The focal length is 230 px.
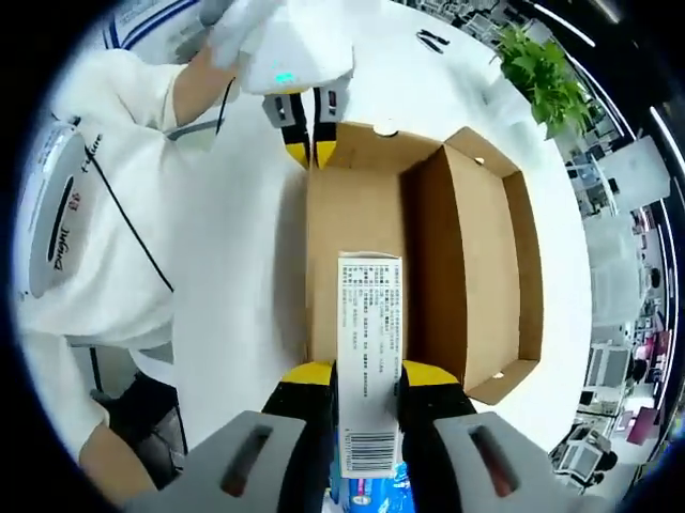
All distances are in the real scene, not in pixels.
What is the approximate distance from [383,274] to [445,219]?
0.601ft

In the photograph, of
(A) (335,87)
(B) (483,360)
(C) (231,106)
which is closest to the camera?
(A) (335,87)

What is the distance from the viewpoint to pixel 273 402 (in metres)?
0.066

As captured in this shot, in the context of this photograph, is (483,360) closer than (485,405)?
Yes

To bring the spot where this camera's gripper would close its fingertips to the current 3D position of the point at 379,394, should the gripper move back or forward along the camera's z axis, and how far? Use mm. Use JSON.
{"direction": "back", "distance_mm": 44}

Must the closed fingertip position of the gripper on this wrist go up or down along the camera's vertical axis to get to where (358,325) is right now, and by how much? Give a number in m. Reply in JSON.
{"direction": "up", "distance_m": 0.029}

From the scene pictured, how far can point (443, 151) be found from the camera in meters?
0.234

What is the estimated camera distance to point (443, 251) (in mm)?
243

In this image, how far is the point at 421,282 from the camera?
0.280 meters

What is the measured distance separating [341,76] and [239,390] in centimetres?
34.4

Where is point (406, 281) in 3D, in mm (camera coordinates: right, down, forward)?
(60, 28, 287)

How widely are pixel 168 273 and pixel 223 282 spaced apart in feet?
0.281

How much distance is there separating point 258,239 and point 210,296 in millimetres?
92

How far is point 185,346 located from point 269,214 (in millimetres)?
202

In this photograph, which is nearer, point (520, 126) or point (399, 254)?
point (399, 254)

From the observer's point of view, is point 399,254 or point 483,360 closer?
point 483,360

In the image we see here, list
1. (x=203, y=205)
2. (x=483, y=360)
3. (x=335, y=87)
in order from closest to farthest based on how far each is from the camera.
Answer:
(x=335, y=87), (x=483, y=360), (x=203, y=205)

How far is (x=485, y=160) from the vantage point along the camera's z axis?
0.834 feet

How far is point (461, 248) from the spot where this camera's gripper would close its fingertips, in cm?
14.6

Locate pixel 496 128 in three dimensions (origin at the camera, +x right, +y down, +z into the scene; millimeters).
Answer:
(377, -365, 463)

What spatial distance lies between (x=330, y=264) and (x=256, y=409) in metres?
0.207

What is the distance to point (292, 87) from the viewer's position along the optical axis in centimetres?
9.5

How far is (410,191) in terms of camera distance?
31.0 centimetres

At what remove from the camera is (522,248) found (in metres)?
0.272

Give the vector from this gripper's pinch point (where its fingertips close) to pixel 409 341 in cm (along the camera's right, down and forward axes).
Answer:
(5.2, 5.0, 14.5)

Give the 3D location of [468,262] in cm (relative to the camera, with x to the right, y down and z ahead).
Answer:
(11.3, 0.2, 21.7)

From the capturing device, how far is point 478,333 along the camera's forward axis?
210mm
